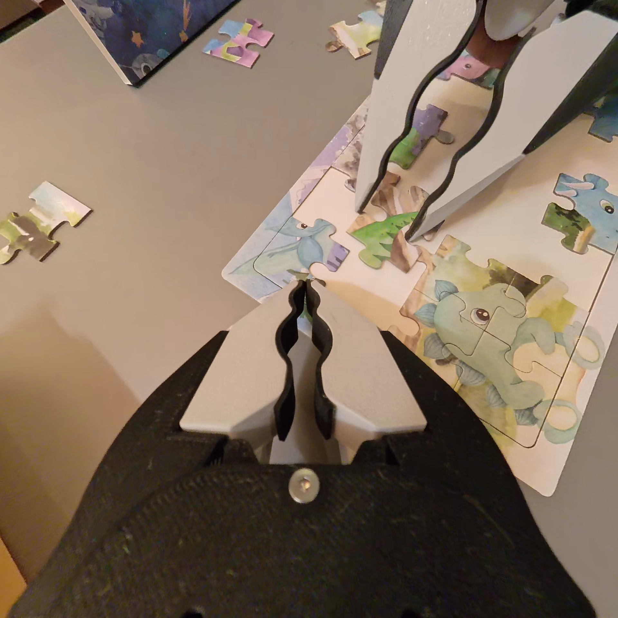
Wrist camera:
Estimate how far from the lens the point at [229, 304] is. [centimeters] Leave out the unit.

16.1

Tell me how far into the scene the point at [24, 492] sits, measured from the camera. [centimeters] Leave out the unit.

13.4

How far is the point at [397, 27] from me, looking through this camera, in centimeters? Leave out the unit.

10.7

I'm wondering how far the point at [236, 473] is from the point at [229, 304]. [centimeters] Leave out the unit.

12.0

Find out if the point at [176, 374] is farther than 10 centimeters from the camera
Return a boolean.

false

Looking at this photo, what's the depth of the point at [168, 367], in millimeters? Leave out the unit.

150

